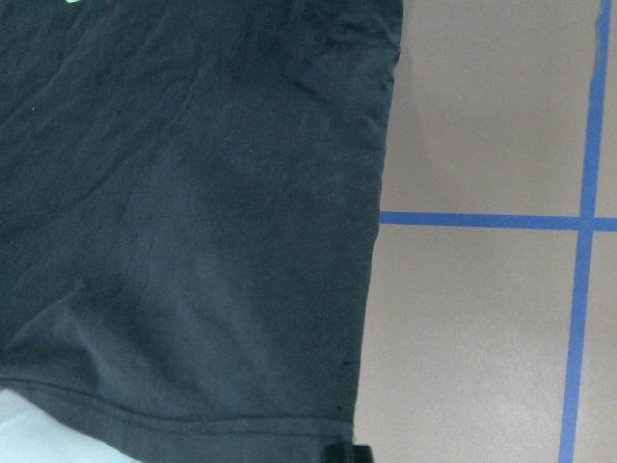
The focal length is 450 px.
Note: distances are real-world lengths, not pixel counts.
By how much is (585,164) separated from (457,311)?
0.142m

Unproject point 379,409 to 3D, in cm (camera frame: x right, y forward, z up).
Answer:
(5.8, 37.2, -14.9)

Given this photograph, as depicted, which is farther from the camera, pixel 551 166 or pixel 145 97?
pixel 145 97

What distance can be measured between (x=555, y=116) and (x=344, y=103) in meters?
0.156

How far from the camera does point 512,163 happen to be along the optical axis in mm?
335

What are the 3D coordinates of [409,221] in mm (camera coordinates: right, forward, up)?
(79, 355, 7)

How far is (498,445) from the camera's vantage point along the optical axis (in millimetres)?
350

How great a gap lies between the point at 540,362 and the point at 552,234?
97 mm

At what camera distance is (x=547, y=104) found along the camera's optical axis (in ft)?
1.070

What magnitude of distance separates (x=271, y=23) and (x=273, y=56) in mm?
26

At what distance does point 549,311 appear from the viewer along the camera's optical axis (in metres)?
0.335

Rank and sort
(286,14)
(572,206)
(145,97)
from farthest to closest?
(145,97) → (286,14) → (572,206)

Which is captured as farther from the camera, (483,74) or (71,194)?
(71,194)

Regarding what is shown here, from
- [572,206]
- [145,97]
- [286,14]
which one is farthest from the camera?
[145,97]

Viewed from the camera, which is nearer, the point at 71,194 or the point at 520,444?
the point at 520,444

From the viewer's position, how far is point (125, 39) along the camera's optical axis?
1.297 feet

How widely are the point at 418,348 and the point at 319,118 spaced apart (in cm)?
20.4

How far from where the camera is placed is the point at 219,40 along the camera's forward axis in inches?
14.80

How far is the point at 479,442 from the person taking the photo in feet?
1.160

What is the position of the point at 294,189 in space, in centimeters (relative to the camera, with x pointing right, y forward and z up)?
(-1.3, 37.5, 3.4)

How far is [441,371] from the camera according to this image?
0.357 m

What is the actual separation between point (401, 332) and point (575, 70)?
23.4 cm

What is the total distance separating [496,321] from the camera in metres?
0.345
